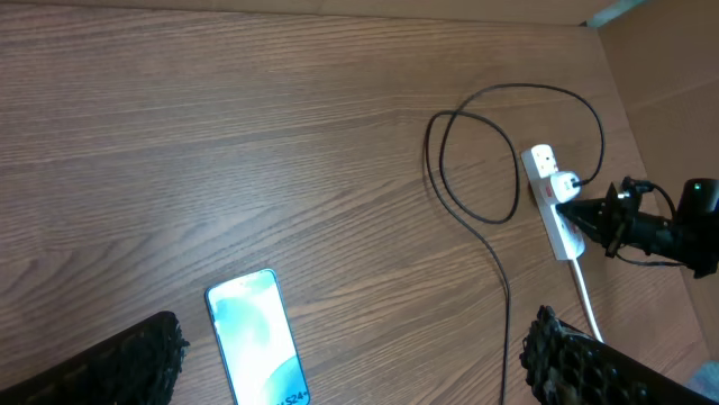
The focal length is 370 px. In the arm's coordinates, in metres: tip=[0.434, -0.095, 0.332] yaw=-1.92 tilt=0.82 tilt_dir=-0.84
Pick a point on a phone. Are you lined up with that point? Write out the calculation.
Phone: pixel (261, 359)
Spot straight below the gripper: (215, 301)
Error right in the image ≈ 0.053 m
Error up in the image ≈ -0.060 m
Image right, in the arm's axes = (cos(yaw), sin(yaw)) = (cos(-1.92), sin(-1.92)) = (-0.342, -0.940)
Image up, in the arm's axes = (-sin(yaw), cos(yaw)) = (0.940, -0.342)
Move = error right * image right + error up * image up = 0.053 * (-0.342, -0.940) + (-0.060) * (0.940, -0.342) = (-0.075, -0.029) m
New position = tip + move = (0.434, -0.095) + (-0.075, -0.029) = (0.359, -0.124) m
Length of the move = sqrt((-0.075)^2 + (-0.029)^2) = 0.080 m
Lined up (within 0.02 m)? 0.080 >= 0.02, so no
